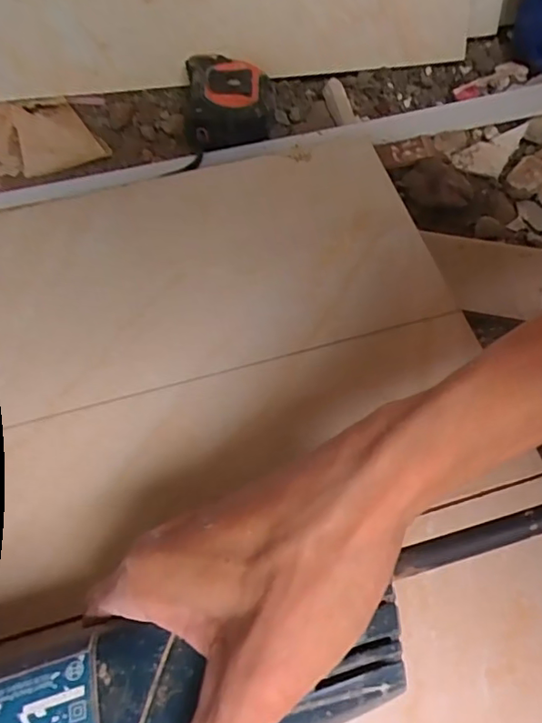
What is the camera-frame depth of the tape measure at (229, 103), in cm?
50.4
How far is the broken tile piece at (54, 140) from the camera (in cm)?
50.9
